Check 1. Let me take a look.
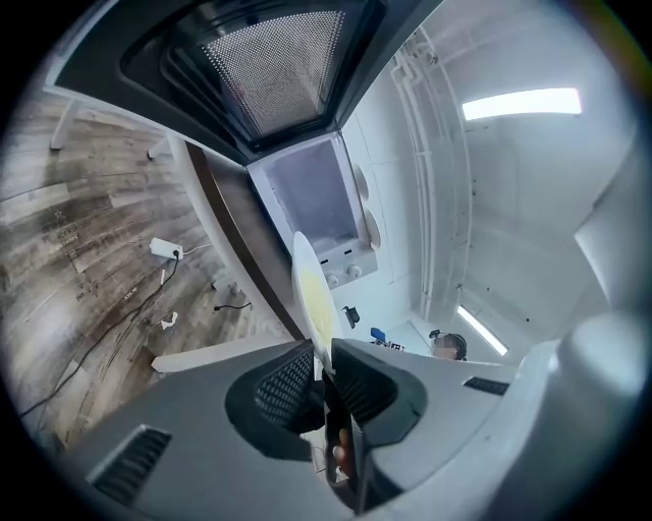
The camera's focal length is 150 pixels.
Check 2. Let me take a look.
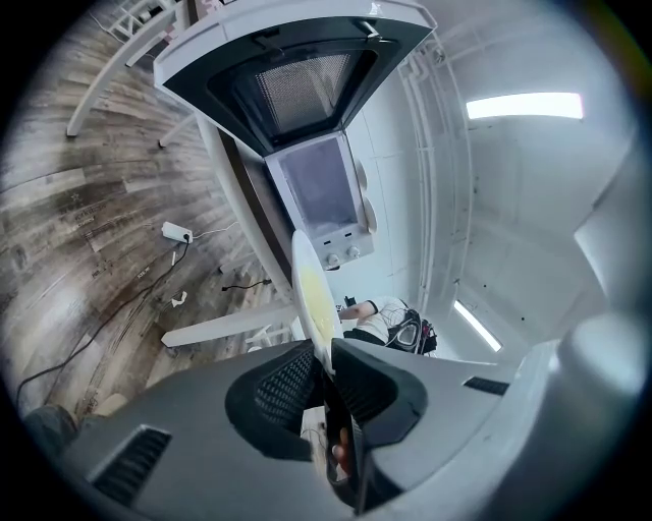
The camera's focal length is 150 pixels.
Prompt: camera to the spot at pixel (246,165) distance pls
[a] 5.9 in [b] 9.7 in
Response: [b]

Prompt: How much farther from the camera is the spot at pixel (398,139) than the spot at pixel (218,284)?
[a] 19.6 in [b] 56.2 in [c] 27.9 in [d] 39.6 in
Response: [d]

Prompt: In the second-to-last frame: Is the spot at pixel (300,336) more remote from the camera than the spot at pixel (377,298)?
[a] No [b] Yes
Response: [a]

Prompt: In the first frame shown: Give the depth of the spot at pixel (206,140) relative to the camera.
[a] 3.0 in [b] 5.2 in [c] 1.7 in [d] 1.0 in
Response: [b]

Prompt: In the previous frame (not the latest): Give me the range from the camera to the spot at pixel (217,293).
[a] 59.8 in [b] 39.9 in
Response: [b]

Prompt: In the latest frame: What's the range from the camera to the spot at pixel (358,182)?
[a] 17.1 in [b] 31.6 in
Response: [a]

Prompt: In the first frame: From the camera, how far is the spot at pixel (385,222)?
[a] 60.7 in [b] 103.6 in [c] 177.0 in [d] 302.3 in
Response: [b]

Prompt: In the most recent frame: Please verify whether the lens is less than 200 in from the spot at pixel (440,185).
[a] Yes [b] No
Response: [a]

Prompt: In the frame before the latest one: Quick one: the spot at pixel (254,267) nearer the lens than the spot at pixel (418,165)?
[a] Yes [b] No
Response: [a]

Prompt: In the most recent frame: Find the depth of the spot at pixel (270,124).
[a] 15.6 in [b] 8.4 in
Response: [b]

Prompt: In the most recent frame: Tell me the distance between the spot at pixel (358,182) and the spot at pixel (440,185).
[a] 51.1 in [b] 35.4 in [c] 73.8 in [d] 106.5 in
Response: [d]

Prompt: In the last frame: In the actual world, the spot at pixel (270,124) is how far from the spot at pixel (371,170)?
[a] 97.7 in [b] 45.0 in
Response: [a]

